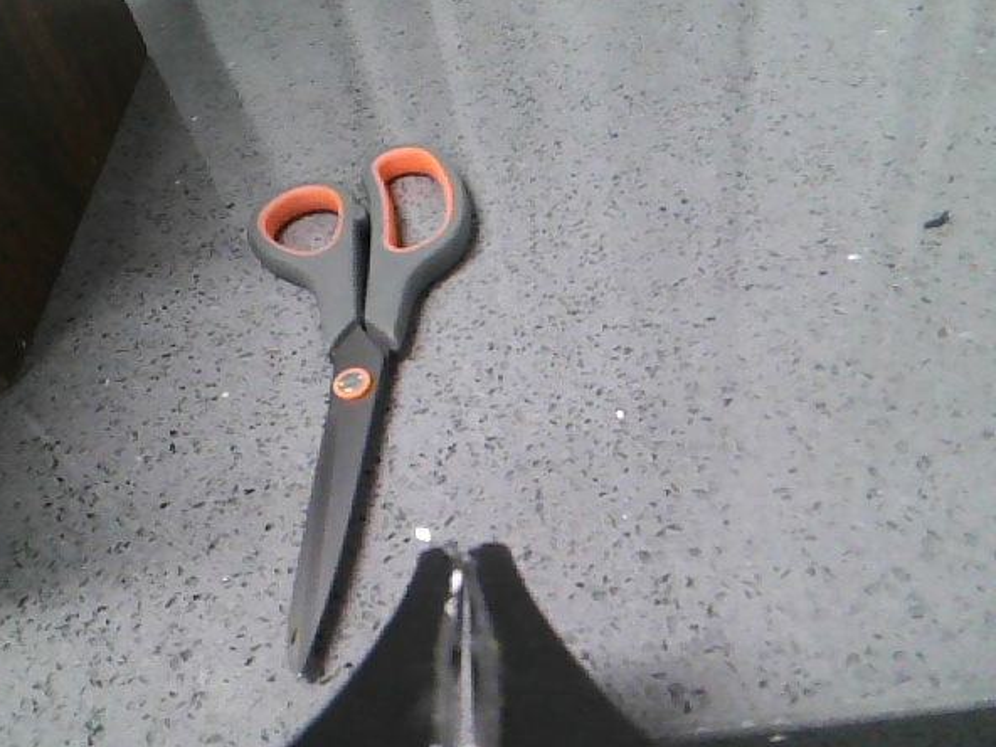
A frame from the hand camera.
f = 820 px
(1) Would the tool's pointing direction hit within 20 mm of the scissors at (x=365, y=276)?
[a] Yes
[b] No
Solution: b
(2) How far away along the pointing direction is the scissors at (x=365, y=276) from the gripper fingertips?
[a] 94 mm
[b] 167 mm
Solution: b
